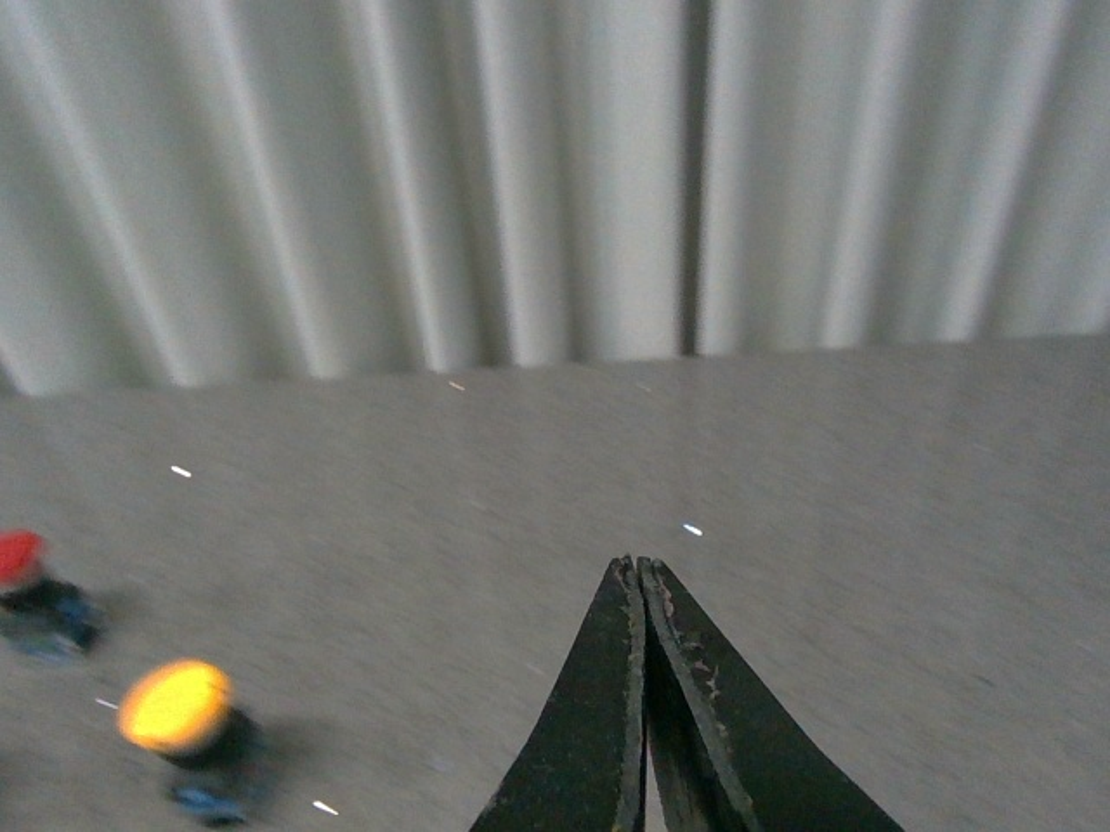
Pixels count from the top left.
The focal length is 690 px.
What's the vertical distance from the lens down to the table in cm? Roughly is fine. 33
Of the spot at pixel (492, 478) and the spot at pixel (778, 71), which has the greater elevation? spot at pixel (778, 71)
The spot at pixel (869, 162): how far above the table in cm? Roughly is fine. 18
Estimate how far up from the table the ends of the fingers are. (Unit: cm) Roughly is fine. 26
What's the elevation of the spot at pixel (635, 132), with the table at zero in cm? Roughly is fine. 22
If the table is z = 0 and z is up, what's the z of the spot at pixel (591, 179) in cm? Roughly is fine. 18
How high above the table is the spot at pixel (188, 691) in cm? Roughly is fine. 8
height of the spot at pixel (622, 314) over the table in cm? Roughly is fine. 5
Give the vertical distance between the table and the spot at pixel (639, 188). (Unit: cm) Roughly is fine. 17
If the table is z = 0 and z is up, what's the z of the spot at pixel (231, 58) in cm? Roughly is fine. 30
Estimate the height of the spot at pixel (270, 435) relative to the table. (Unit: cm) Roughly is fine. 0
